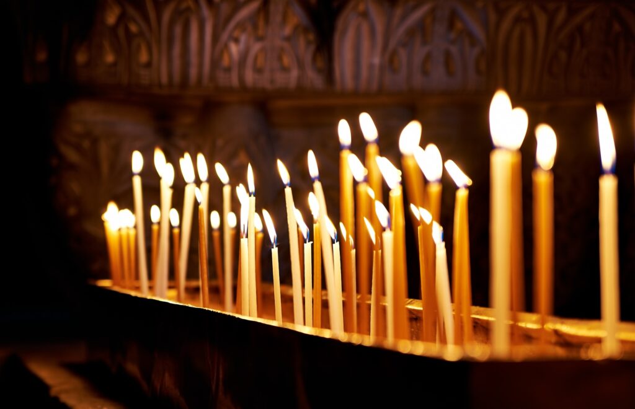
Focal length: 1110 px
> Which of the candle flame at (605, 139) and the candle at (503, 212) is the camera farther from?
the candle flame
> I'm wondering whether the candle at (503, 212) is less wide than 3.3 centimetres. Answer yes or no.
yes
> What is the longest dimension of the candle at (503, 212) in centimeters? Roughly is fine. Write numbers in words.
seventeen centimetres
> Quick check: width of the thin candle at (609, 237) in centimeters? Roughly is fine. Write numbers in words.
one centimetre
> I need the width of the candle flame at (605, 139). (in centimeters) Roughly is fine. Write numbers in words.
one centimetre
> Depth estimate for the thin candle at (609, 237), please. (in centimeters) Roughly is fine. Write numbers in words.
seventy-three centimetres
